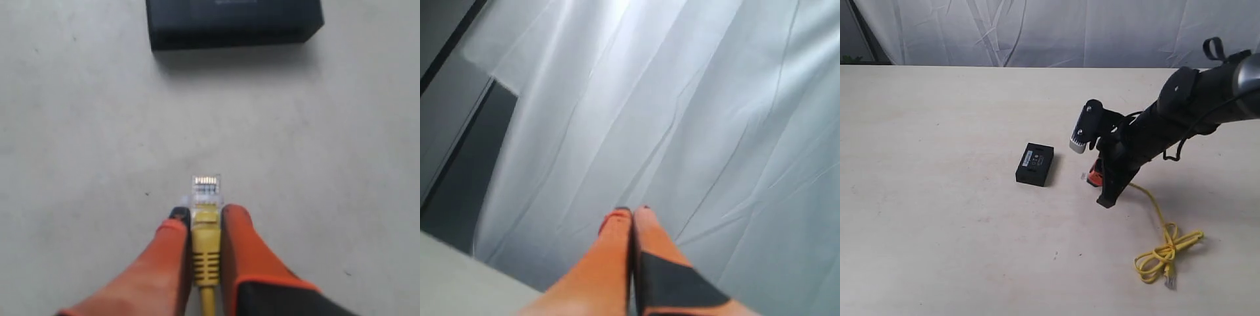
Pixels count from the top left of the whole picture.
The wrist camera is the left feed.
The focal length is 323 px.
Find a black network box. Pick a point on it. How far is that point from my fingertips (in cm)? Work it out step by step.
Where the fingertips would meet: at (207, 231), depth ≈ 12.0 cm
Black network box: at (233, 23), depth ≈ 14.4 cm
Ahead = object depth - fingertip depth = 14.4 - 12.0 = 2.4 cm
Right of the fingertips ≈ 1.1 cm
Down from the fingertips ≈ -8.5 cm
Total distance = √(ahead² + right² + down²) = √(2.4² + 1.1² + (-8.5)²) = 8.9 cm
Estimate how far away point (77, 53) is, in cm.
16.2
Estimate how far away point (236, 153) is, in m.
0.166
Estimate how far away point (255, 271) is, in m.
0.077
